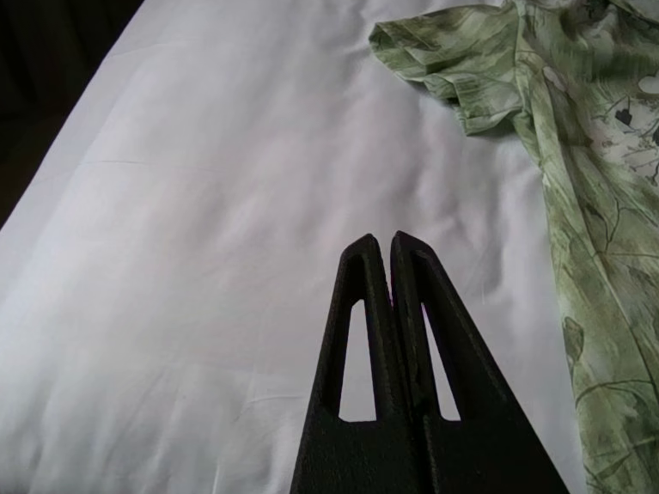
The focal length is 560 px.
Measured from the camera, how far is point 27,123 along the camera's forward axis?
1471 millimetres

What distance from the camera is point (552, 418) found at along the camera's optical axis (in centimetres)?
30.5

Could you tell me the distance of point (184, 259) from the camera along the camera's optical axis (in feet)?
1.124

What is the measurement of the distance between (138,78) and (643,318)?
404 millimetres

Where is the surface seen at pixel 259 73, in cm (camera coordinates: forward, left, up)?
(47.9, 5.9, 14.6)

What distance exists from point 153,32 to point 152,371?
0.335m

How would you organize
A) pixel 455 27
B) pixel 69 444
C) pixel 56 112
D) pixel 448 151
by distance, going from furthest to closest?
pixel 56 112 > pixel 455 27 > pixel 448 151 > pixel 69 444

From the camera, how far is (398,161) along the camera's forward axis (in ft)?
1.406

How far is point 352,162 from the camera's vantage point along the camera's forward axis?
420mm

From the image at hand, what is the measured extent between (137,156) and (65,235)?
0.079 m

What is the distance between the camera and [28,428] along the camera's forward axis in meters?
0.283

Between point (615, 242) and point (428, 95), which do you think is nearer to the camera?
point (615, 242)

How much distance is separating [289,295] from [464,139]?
21.6cm

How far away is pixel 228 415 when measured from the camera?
0.286 m

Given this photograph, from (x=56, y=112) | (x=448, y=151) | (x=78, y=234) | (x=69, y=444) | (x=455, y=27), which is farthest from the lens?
(x=56, y=112)

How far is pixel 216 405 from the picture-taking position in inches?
11.37

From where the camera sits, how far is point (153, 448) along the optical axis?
0.906 feet

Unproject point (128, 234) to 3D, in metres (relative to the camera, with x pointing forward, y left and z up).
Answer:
(0.350, 0.126, 0.008)

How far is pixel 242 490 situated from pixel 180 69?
0.343 m

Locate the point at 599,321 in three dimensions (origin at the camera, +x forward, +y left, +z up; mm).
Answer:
(321, -158, -44)

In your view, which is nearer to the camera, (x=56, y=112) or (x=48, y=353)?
(x=48, y=353)

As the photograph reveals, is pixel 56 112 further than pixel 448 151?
Yes

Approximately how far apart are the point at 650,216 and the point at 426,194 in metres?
0.159
